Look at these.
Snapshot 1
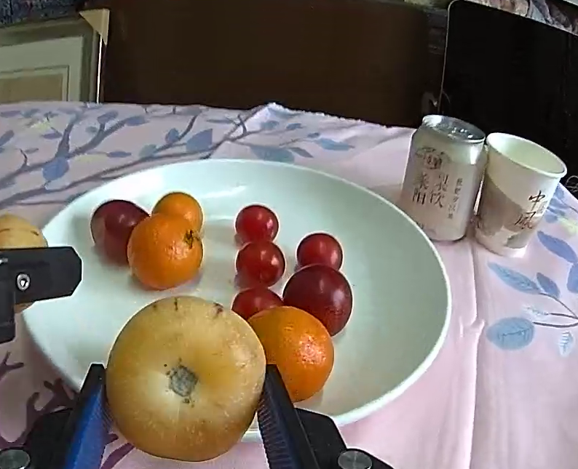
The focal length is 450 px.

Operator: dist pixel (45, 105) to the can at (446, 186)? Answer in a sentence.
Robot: From pixel (45, 105) to the can at (446, 186) it is 53.3 cm.
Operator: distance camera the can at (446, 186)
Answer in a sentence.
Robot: The camera sees the can at (446, 186) at a depth of 33.1 cm.
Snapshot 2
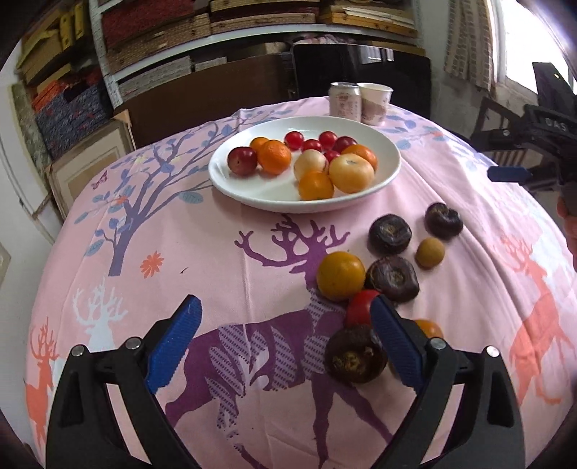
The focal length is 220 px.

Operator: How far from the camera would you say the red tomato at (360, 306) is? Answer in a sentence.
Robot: The distance between the lens and the red tomato at (360, 306) is 13.7 cm.
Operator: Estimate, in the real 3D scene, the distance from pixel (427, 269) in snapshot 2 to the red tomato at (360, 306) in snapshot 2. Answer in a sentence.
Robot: The segment joining pixel (427, 269) in snapshot 2 and the red tomato at (360, 306) in snapshot 2 has a length of 8.9 cm.
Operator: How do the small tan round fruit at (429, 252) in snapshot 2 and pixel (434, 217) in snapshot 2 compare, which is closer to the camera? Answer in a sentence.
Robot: Comparing the small tan round fruit at (429, 252) in snapshot 2 with pixel (434, 217) in snapshot 2, the nearer to the camera is the small tan round fruit at (429, 252) in snapshot 2.
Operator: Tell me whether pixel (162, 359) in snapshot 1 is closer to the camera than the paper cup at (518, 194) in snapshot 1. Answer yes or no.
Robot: Yes.
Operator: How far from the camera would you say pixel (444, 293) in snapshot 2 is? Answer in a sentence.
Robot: The estimated depth of pixel (444, 293) in snapshot 2 from the camera is 15.4 cm.
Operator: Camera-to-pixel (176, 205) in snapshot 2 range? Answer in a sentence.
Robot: The range from the camera to pixel (176, 205) in snapshot 2 is 27.1 cm.
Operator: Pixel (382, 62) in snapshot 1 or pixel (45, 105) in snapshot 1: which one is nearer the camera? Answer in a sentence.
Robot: Of pixel (382, 62) in snapshot 1 and pixel (45, 105) in snapshot 1, nearest the camera position is pixel (45, 105) in snapshot 1.
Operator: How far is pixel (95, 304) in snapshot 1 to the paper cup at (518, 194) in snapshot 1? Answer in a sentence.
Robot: distance from pixel (95, 304) in snapshot 1 to the paper cup at (518, 194) in snapshot 1 is roughly 31.2 cm
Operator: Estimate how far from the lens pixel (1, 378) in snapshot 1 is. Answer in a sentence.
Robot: Measured from the camera, pixel (1, 378) in snapshot 1 is 19.4 cm away.
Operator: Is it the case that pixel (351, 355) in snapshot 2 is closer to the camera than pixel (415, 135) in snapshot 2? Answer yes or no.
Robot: Yes.
